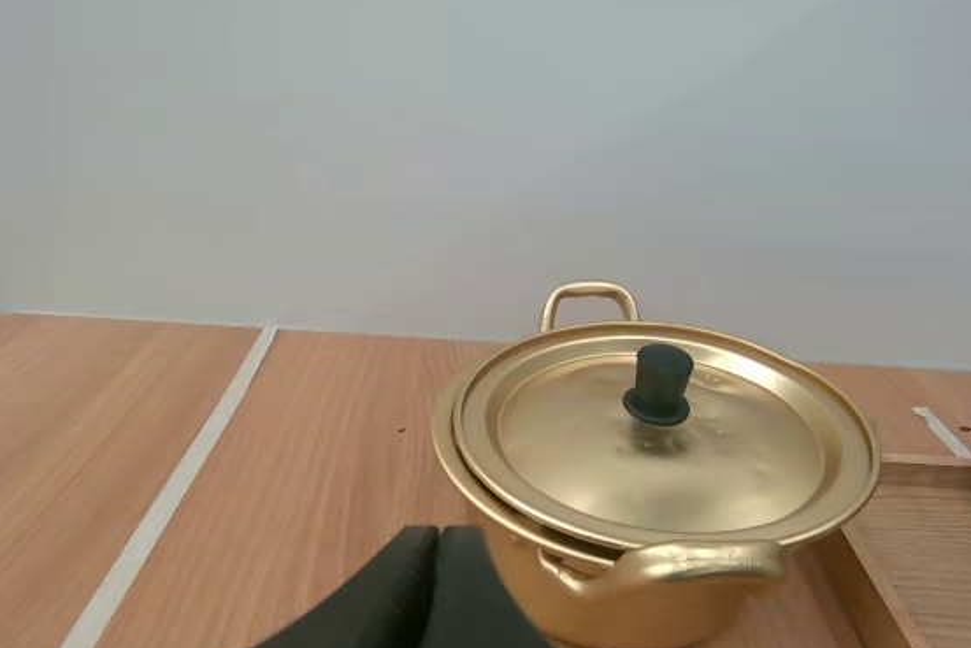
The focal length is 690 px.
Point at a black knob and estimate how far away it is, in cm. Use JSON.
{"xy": [659, 383], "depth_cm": 26.7}
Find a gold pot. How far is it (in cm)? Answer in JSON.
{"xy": [645, 612], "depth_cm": 24.1}
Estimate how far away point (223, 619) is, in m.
0.270
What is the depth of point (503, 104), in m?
0.407
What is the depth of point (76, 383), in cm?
40.7
